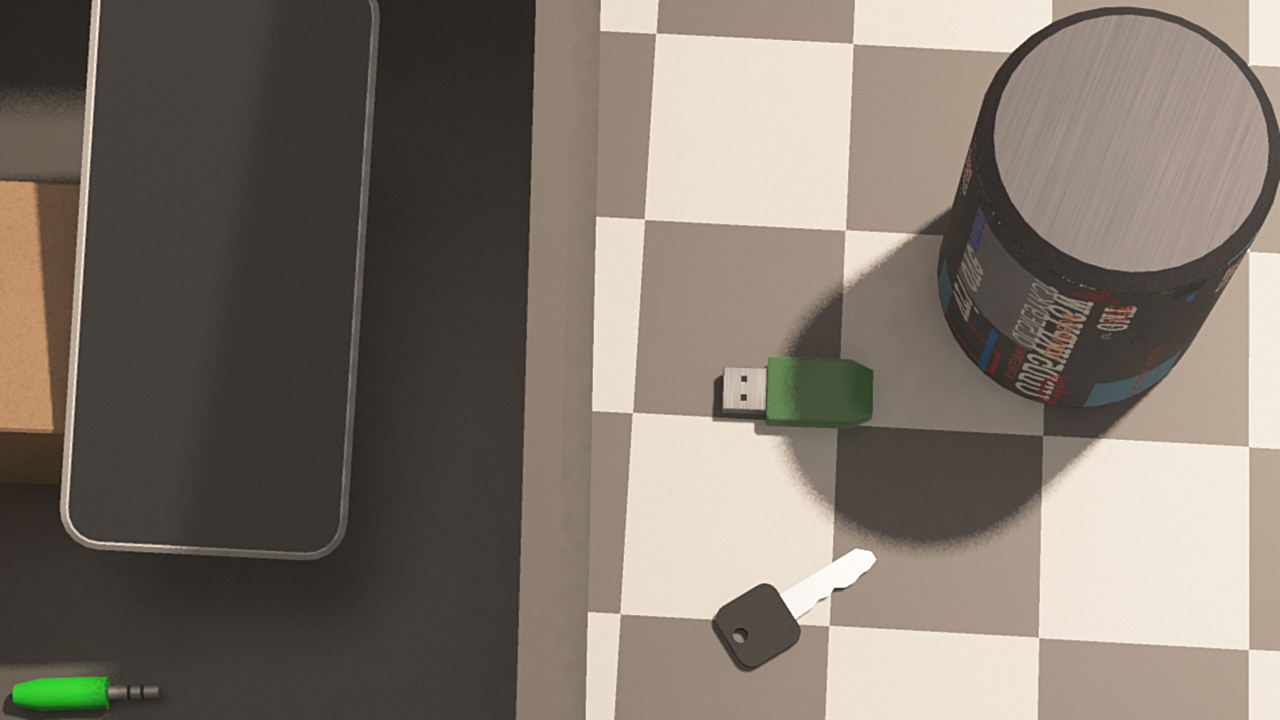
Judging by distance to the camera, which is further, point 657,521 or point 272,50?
point 657,521

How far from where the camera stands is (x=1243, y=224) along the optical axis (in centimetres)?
70.3

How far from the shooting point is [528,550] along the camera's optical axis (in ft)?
1.866

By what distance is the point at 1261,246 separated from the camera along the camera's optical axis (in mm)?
817

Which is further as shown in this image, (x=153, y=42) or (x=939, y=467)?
(x=939, y=467)

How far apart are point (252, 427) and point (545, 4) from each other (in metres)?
0.184

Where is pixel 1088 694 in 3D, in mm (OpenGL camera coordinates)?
(119, -89, -782)

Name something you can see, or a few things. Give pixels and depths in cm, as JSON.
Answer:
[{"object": "can", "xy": [1105, 204], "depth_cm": 70.5}]

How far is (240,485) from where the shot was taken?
2.432 feet

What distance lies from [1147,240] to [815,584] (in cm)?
14.4

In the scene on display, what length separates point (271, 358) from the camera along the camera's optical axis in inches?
29.21

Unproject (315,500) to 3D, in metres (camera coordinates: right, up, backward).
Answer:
(-0.082, -0.035, -0.744)

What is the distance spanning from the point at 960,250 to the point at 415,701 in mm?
186

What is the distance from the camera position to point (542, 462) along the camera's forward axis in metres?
0.574

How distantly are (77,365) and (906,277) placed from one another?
9.05 inches

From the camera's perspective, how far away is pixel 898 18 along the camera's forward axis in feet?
2.747

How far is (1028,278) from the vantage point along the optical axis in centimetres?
71.9

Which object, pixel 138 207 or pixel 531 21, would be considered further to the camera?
pixel 531 21
